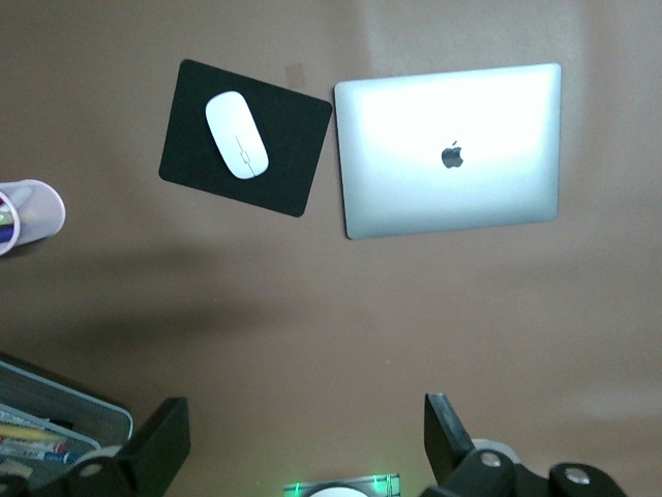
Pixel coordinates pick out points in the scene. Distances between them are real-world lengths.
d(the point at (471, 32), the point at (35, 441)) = 83.0 centimeters.
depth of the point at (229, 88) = 52.7 centimeters.
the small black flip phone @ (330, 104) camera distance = Not found.
